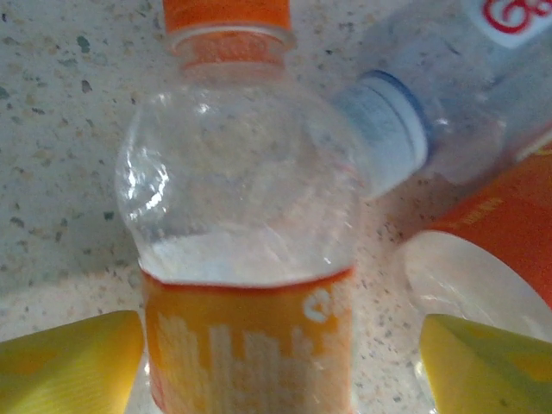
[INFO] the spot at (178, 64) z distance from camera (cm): 11
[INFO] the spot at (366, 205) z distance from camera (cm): 13
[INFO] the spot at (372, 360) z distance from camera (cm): 15
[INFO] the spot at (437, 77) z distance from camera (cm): 8
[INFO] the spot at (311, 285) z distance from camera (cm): 7
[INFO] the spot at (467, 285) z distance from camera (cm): 10
